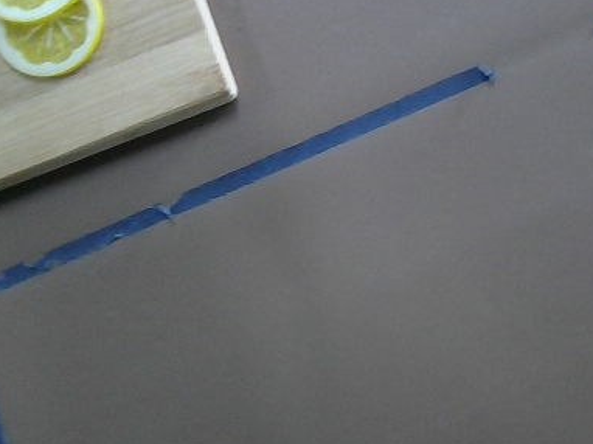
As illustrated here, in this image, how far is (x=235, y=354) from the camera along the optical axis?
385 millimetres

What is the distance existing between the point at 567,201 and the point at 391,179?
0.304 ft

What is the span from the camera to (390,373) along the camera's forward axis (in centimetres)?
37.4

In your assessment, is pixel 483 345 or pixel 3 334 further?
pixel 3 334

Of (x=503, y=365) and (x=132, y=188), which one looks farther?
(x=132, y=188)

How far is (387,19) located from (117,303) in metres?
0.209

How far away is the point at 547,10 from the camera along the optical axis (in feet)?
1.209

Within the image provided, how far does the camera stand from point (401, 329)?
0.374 meters

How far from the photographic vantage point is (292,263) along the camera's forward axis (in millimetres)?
382

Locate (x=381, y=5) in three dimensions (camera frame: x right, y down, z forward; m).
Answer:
(0.045, -0.116, 0.380)

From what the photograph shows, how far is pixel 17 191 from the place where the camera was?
0.402 m

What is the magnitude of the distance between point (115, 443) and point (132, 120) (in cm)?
17.0

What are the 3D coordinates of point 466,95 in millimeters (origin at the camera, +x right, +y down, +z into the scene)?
(90, -67, 373)

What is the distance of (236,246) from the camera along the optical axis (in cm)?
38.6

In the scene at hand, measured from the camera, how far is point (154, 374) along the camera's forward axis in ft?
1.282

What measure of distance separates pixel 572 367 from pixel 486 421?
2.06 inches

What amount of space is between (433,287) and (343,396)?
7.4cm

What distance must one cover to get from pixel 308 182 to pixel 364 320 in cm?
7.9

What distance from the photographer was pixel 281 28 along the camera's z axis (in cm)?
38.6

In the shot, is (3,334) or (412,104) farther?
(3,334)

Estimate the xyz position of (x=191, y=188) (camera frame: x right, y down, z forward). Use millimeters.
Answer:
(-55, -18, 390)
